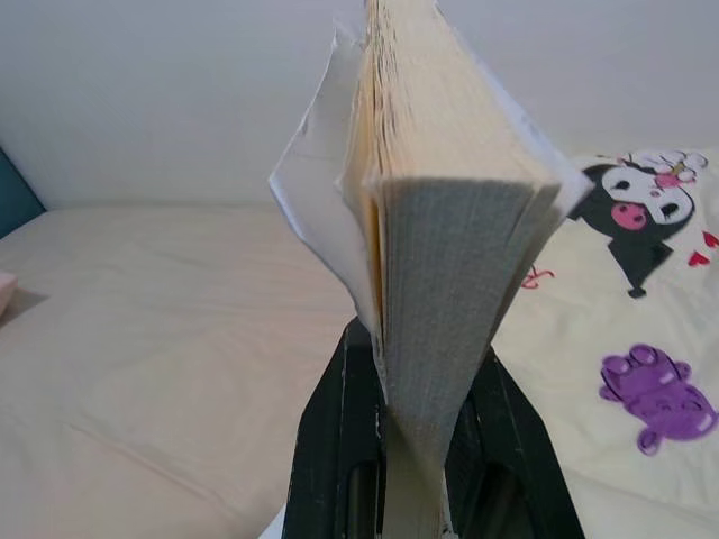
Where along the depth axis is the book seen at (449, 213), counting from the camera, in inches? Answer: Around 2.4 inches.
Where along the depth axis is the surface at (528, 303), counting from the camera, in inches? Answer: Around 21.0 inches.
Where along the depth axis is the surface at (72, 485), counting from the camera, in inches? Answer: Around 21.7 inches.
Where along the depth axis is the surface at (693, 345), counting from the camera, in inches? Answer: Around 17.4 inches.
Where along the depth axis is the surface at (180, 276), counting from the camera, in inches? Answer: Around 33.9 inches.
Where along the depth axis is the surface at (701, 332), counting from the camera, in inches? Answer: Around 17.8 inches.
